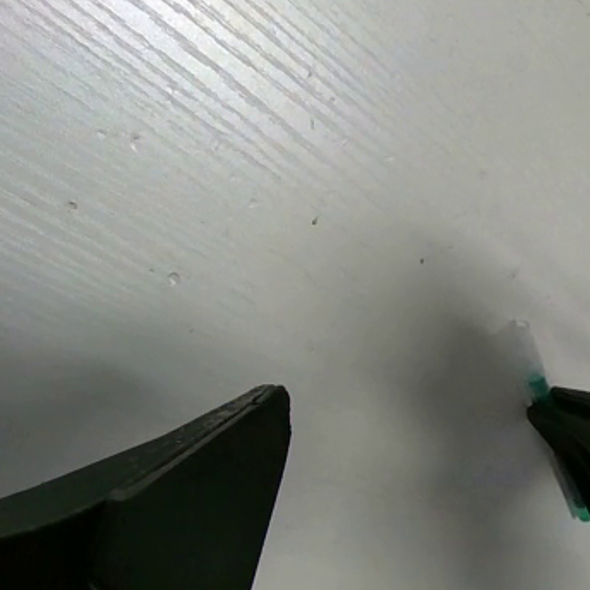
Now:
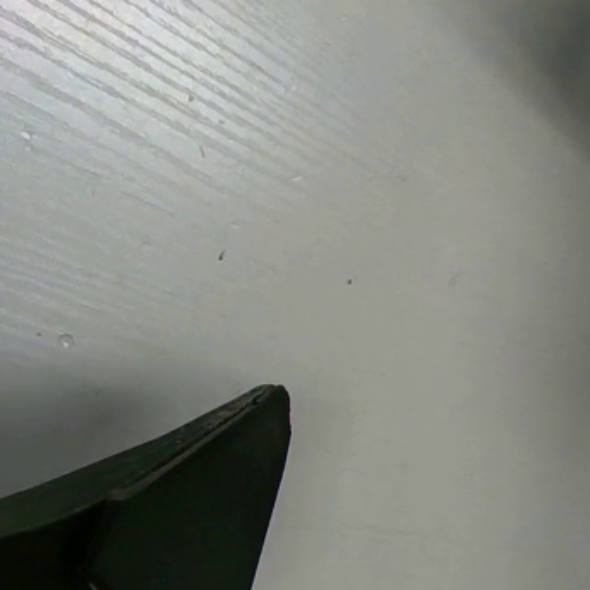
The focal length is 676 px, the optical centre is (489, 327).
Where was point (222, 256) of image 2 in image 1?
[315, 221]
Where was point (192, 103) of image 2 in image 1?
[310, 79]
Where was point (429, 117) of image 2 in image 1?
[512, 118]
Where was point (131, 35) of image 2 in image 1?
[268, 11]
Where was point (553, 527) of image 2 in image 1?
[573, 525]
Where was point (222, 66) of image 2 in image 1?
[340, 48]
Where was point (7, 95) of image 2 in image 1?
[160, 52]
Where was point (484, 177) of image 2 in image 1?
[553, 180]
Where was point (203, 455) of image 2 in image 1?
on the gripper
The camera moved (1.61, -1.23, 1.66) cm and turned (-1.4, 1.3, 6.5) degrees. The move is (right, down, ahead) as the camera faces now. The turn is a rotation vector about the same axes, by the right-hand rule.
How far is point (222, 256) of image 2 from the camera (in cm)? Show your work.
In image 1: (315, 221)
Lens distortion: small
Without the rotation = (315, 221) rotated by (1.4, -1.3, -6.5) degrees = (286, 225)
Parallax in x = 286 - 222 = 64 px
Pixels from centre = 286 - 489 = -203 px
Depth = (focal length * move right - pixels from centre * move ahead) / parallax = (676 * 1.61 - (-203) * 1.66) / 64 = (1088.36 - (-336.98)) / 64 = 1425.34 / 64 = 22.3 cm
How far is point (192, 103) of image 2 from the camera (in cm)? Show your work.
In image 1: (310, 79)
Lens distortion: small
Without the rotation = (310, 79) rotated by (1.4, -1.3, -6.5) degrees = (263, 82)
Parallax in x = 263 - 192 = 71 px
Pixels from centre = 263 - 489 = -226 px
Depth = (focal length * move right - pixels from centre * move ahead) / parallax = (676 * 1.61 - (-226) * 1.66) / 71 = (1088.36 - (-375.16)) / 71 = 1463.52 / 71 = 20.6 cm
